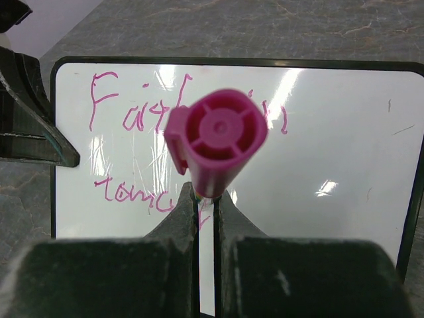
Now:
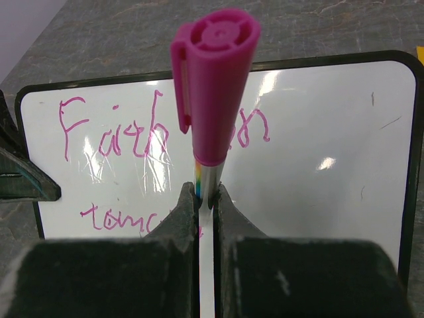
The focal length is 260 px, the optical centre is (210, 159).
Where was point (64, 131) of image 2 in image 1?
[93, 102]
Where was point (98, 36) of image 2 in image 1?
[130, 32]
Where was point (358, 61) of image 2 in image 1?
[379, 68]
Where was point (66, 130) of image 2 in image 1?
[95, 102]
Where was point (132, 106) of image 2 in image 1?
[161, 86]
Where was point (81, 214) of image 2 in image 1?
[95, 183]
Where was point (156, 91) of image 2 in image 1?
[187, 74]
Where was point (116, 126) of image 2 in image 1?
[143, 103]
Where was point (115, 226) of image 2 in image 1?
[126, 199]
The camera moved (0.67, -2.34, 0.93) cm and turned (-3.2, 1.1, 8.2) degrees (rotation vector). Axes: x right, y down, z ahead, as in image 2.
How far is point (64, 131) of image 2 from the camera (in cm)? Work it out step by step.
Same point in image 1: (93, 102)
Lens distortion: small
Corrected for the turn = (93, 102) rotated by (3.2, -1.1, -8.2) degrees = (77, 104)
Disparity in y = 104 - 131 = -27 px
Pixels from centre = 104 - 159 = -55 px
Depth = (focal length * move down - pixels from centre * move ahead) / disparity = (260 * (-2.34) - (-55) * 0.93) / (-27) = (-608.4 - (-51.15)) / (-27) = -557.25 / (-27) = 20.6 cm
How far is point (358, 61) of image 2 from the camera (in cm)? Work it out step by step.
Same point in image 1: (379, 68)
Lens distortion: small
Corrected for the turn = (379, 68) rotated by (3.2, -1.1, -8.2) degrees = (360, 29)
Disparity in y = 29 - 61 = -32 px
Pixels from centre = 29 - 159 = -130 px
Depth = (focal length * move down - pixels from centre * move ahead) / disparity = (260 * (-2.34) - (-130) * 0.93) / (-32) = (-608.4 - (-120.9)) / (-32) = -487.5 / (-32) = 15.2 cm
